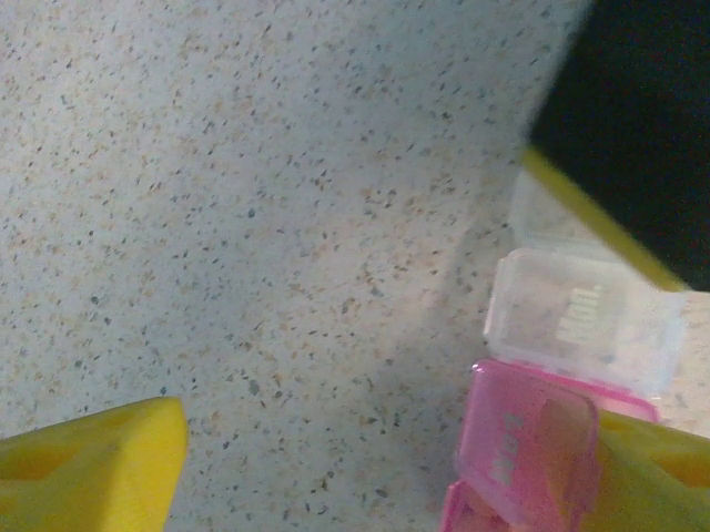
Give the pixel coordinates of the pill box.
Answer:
(560, 377)

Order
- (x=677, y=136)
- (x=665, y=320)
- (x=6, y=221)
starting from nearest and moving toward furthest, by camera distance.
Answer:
(x=677, y=136)
(x=665, y=320)
(x=6, y=221)

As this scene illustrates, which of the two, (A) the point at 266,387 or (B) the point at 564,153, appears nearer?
(B) the point at 564,153

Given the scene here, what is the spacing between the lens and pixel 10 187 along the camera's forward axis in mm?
208

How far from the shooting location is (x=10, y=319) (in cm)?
19.4

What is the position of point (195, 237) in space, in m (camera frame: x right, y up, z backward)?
(-0.062, 0.011, -0.168)

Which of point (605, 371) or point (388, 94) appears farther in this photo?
point (388, 94)

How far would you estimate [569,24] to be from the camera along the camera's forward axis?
5.28 inches

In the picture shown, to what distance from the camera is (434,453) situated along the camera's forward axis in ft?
0.417

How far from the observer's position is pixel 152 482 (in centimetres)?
7.8

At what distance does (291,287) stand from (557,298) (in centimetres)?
8.6

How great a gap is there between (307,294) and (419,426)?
5.6 centimetres

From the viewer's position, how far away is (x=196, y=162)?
0.173 m

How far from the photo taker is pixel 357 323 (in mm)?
141

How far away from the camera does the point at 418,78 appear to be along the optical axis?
148mm

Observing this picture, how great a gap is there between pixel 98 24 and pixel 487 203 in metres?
0.205

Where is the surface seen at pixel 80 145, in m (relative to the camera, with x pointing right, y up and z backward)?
(-0.127, 0.055, -0.197)

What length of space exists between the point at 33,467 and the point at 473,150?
13.2 cm
